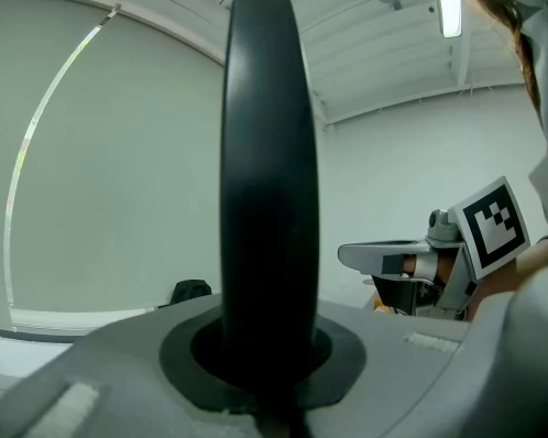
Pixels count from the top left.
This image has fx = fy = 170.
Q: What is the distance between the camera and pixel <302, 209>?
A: 5.6 cm
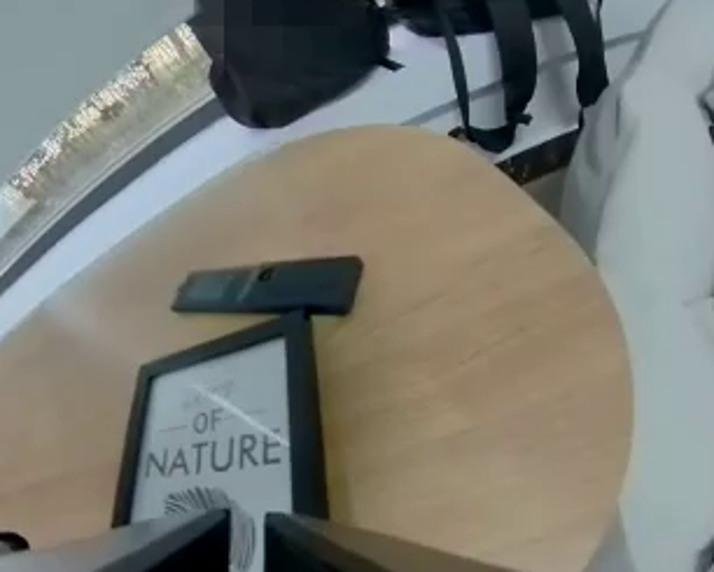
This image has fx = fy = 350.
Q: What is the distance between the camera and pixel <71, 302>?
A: 39.3 cm
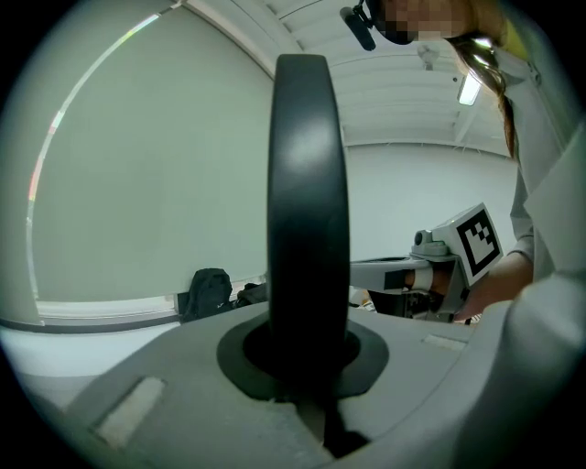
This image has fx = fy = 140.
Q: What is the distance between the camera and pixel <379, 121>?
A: 157.7 cm
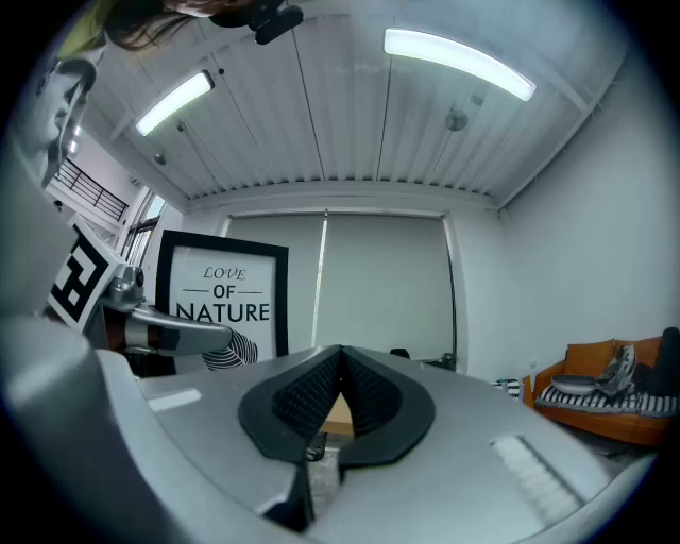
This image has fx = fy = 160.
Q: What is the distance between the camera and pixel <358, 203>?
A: 211.9 cm
